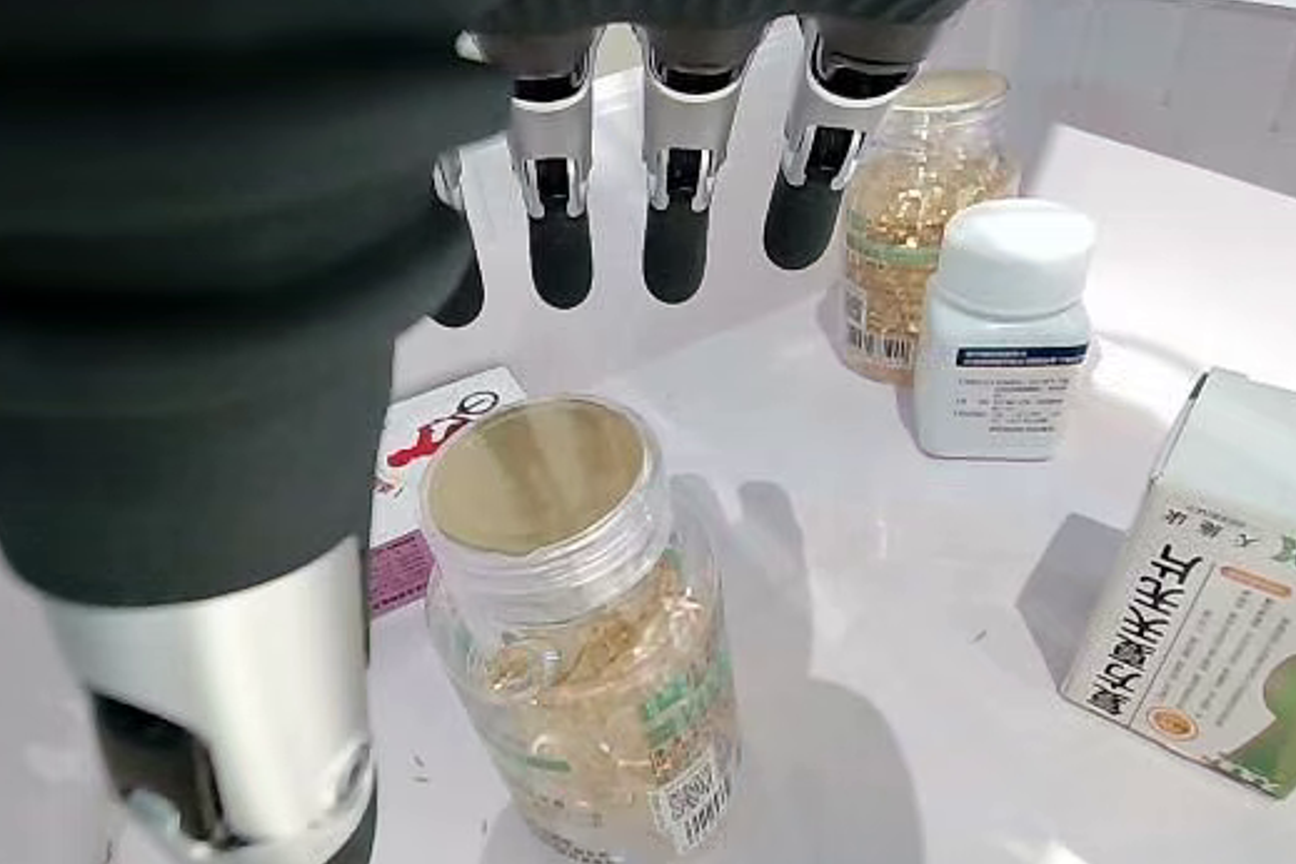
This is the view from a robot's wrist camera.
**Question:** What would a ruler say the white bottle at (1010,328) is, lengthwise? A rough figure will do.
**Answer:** About 78 millimetres.

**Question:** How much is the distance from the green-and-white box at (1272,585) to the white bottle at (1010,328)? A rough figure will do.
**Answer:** Best guess: 101 millimetres.

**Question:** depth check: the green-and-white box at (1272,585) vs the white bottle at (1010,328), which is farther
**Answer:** It would be the white bottle.

